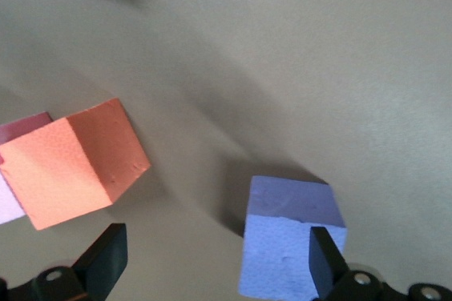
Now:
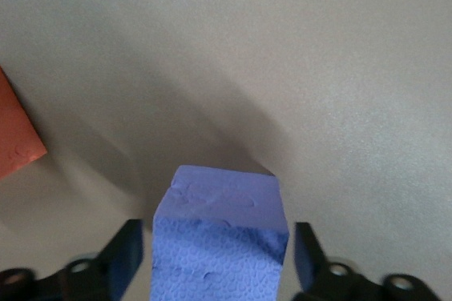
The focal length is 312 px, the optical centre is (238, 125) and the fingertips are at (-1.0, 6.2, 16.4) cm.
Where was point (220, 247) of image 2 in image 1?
[295, 238]
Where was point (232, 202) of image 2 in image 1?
[299, 205]
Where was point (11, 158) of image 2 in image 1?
[132, 170]
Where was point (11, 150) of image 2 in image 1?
[131, 165]
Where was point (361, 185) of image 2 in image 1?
[401, 192]
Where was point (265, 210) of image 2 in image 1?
[326, 212]
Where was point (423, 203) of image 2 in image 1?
out of view
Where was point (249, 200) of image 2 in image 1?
[312, 203]
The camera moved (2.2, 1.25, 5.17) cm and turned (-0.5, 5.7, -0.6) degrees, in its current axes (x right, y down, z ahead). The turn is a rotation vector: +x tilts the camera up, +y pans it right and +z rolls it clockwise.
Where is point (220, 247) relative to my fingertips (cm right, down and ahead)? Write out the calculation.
Same point in image 1: (295, 238)
Lens distortion: small
Without the rotation = (295, 238) rotated by (0.5, -5.7, 0.6) degrees = (262, 234)
Parallax in x = 262 - 220 = 42 px
Pixels from centre = 262 - 238 = 24 px
Depth = (focal length × move right - pixels from centre × move ahead) / parallax = (312 × 2.2 - 24 × 5.17) / 42 = (686.4 - 124.08) / 42 = 562.32 / 42 = 13.4 cm
Right of the camera = (x - centre x) × depth / focal length = (220 - 238) × 13.4 / 312 = -0.8 cm
Down from the camera = (y - centre y) × depth / focal length = (247 - 125) × 13.4 / 312 = 5.2 cm
From the fingertips = (right, down, depth) - fingertips = (-0.8, 5.2, 13.4) - (-1.0, 6.2, 16.4) = (0.2, -1.0, -3.0) cm
Is that point where the fingertips would close? maybe
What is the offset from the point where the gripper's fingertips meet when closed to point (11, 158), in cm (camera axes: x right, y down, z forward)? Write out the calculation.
Same point in image 1: (132, 170)
Lens distortion: small
Without the rotation = (132, 170) rotated by (0.5, -5.7, 0.6) degrees = (96, 168)
Parallax in x = 96 - 11 = 85 px
Pixels from centre = 96 - 238 = -142 px
Depth = (focal length × move right - pixels from centre × move ahead) / parallax = (312 × 2.2 - (-142) × 5.17) / 85 = (686.4 - (-734.14)) / 85 = 1420.54 / 85 = 16.7 cm
Right of the camera ≈ -12.3 cm
Down from the camera ≈ 1.8 cm
From the fingertips = (right, down, depth) - fingertips = (-12.3, 1.8, 16.7) - (-1.0, 6.2, 16.4) = (-11.3, -4.4, 0.3) cm
Is that point where the fingertips would close? no
